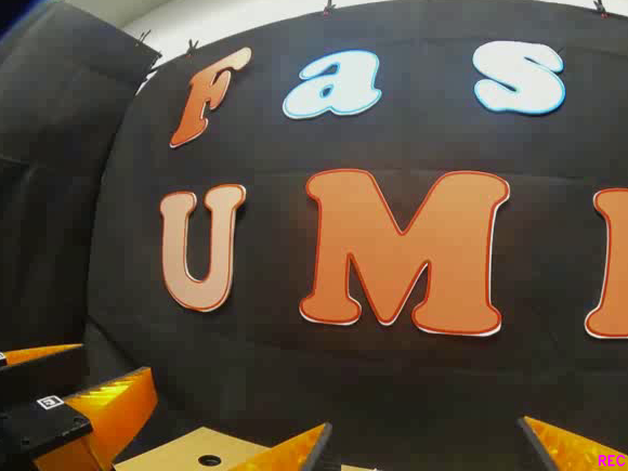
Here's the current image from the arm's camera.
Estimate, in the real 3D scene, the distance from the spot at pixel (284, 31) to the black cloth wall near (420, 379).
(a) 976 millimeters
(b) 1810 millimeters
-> (a) 976 millimeters
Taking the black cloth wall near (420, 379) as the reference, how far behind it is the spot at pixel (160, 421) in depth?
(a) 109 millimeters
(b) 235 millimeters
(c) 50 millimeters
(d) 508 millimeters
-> (b) 235 millimeters
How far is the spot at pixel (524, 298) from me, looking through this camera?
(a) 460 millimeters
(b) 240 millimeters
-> (a) 460 millimeters
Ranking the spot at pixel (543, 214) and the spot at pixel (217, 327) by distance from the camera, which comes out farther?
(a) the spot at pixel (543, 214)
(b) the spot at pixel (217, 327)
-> (b) the spot at pixel (217, 327)
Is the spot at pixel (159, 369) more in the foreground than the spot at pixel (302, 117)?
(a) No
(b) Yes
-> (a) No
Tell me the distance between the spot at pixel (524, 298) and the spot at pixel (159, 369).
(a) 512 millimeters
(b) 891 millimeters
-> (b) 891 millimeters
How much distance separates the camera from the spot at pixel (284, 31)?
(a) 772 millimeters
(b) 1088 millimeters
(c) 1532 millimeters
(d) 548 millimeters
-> (a) 772 millimeters
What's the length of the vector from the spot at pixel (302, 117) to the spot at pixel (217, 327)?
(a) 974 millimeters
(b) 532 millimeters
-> (b) 532 millimeters
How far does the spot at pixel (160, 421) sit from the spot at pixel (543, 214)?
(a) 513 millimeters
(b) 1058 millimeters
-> (b) 1058 millimeters
